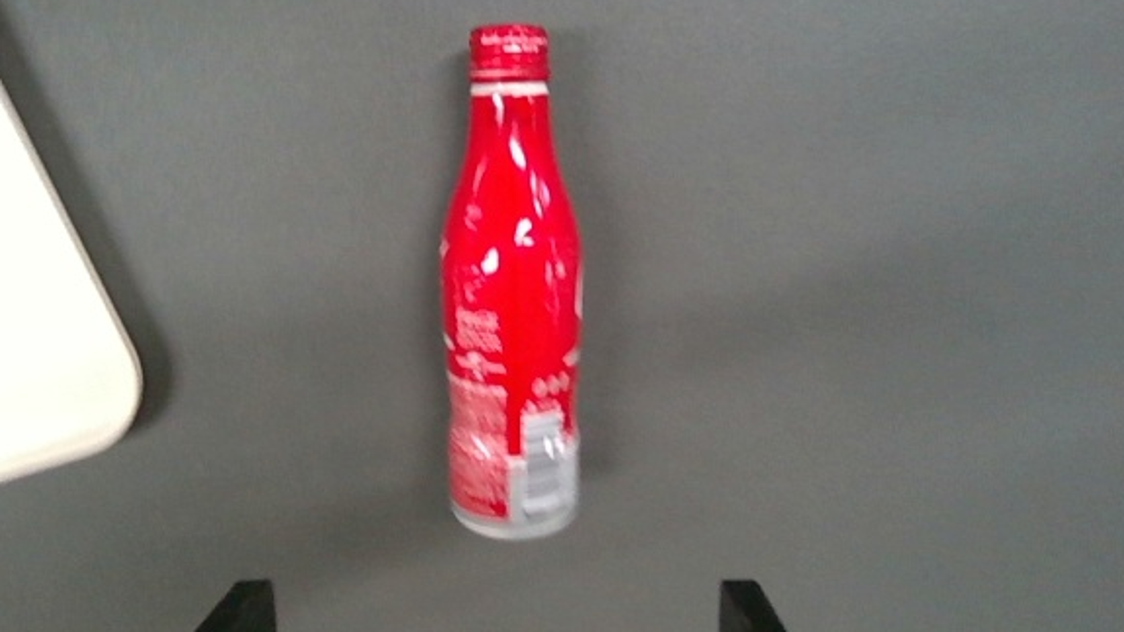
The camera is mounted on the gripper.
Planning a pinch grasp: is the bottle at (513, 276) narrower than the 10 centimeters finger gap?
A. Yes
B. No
A. Yes
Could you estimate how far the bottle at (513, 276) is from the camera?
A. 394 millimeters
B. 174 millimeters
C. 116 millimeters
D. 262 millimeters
D. 262 millimeters
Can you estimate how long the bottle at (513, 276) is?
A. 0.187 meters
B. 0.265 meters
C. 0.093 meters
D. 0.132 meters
A. 0.187 meters
